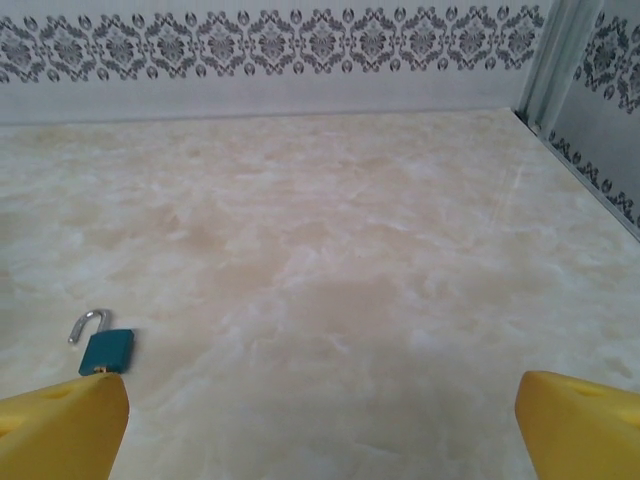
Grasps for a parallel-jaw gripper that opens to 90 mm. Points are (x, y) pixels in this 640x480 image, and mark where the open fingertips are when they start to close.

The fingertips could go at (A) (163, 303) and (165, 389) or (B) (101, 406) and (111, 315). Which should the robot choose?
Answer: B

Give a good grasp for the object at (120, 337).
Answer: [[69, 359], [150, 350]]

